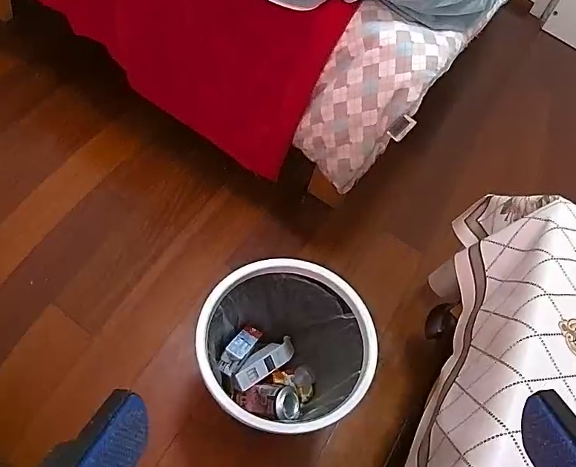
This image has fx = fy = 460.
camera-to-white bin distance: 79.3 centimeters.
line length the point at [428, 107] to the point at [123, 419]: 149.0 centimeters.
